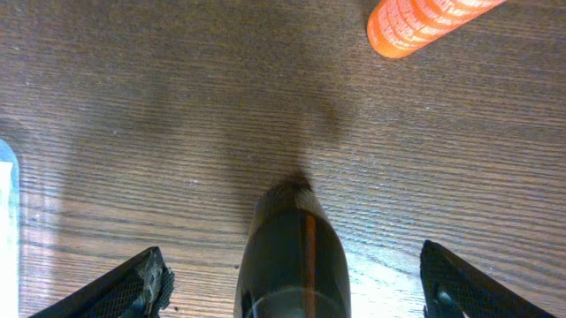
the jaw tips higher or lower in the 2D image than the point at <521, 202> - Lower.
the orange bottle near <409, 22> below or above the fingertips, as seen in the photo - Above.
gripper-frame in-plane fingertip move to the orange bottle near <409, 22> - Right: 5 cm / up: 7 cm.
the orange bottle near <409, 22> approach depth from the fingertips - 4 cm.
